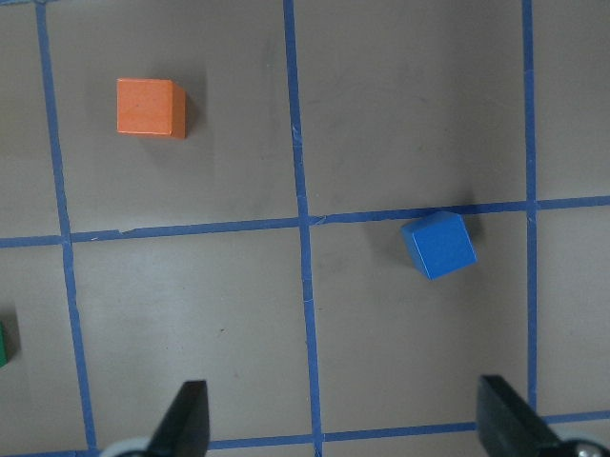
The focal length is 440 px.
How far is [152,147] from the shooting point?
44.7cm

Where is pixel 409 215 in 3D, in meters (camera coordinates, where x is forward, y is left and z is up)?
(0.459, -0.106, 0.013)

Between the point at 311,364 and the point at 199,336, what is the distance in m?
0.122

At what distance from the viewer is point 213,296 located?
0.465 meters

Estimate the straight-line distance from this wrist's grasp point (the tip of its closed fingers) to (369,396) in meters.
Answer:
0.347

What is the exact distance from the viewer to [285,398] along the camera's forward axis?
0.479 meters

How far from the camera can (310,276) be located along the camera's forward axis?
0.464 metres

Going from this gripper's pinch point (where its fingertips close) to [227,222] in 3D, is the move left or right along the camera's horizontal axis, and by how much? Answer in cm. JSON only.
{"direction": "left", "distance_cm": 9.4}

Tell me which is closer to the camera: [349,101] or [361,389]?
[349,101]

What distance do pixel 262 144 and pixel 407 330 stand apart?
24.8 centimetres

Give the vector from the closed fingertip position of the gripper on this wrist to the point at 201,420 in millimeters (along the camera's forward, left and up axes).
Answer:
(-23, 44, -2)

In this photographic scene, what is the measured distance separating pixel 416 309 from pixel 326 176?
170mm

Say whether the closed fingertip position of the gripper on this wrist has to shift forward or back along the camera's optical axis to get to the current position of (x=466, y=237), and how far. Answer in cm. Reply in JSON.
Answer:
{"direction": "forward", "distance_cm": 25.0}

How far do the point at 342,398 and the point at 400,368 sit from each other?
0.070 metres

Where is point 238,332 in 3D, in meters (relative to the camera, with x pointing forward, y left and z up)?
(0.470, 0.072, -0.111)

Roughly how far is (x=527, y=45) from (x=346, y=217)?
0.819 feet

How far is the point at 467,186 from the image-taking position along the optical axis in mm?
457

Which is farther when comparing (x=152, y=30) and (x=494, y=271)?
(x=494, y=271)

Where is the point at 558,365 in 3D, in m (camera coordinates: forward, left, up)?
(0.479, -0.272, -0.148)

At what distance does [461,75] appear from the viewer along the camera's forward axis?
1.458ft

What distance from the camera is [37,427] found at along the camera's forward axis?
18.80 inches

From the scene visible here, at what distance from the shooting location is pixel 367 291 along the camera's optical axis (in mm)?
467

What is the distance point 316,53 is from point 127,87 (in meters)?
0.182

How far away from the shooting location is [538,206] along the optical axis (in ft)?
1.509

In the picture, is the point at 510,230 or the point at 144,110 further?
the point at 510,230
